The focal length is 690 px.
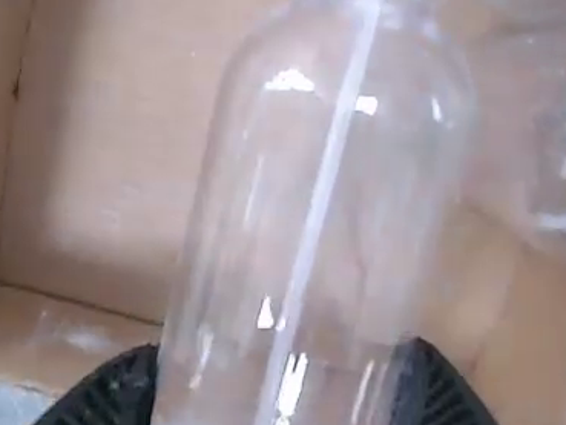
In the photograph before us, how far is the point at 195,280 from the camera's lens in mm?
127

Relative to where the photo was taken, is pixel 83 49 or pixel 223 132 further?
pixel 83 49

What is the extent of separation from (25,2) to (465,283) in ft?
0.462

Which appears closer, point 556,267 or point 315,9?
point 315,9

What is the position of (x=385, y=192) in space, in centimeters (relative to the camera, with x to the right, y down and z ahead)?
(1.8, -0.3, 12.1)

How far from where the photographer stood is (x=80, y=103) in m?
0.193

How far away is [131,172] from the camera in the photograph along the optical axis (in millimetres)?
195

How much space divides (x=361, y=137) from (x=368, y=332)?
0.035 metres

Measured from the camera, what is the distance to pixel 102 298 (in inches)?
7.92

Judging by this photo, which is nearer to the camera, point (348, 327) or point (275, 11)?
point (348, 327)

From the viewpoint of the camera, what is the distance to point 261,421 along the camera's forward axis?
0.410 ft

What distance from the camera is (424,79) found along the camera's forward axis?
0.398 feet

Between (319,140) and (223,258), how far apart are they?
0.027 m

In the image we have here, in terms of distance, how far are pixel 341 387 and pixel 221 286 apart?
29 millimetres

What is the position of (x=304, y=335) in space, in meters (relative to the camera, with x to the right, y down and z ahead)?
(0.004, 0.022, 0.123)

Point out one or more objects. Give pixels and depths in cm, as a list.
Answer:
- held bottle [306, 238]: 12.1 cm

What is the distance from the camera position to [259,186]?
0.121 metres

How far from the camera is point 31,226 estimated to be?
199 millimetres
